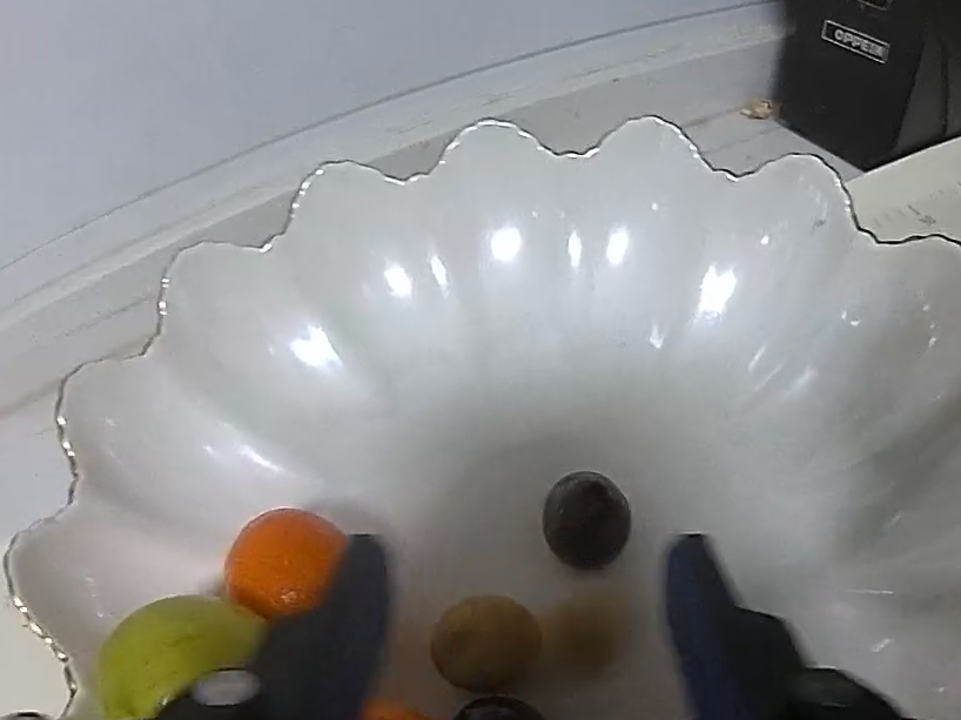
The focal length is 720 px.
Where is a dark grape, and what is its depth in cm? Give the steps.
Location: (589, 519)
Opposite edges: (586, 471), (586, 572)
Apparent size = 572 - 471 = 101 px
Physical size ≈ 3.0 cm
Distance = focal length × physical size / apparent size = 720 × 3.0 / 101 = 21.4 cm
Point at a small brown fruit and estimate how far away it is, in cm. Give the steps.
Location: (486, 640)
Opposite edges: (429, 644), (541, 644)
Apparent size = 541 - 429 = 112 px
Physical size ≈ 2.9 cm
Distance = focal length × physical size / apparent size = 720 × 2.9 / 112 = 18.6 cm
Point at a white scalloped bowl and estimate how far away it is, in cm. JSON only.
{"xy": [535, 300], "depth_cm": 26.8}
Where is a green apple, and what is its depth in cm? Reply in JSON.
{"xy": [172, 650], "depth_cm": 13.0}
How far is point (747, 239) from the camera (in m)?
0.248
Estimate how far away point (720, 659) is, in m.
0.088
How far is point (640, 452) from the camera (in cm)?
23.8
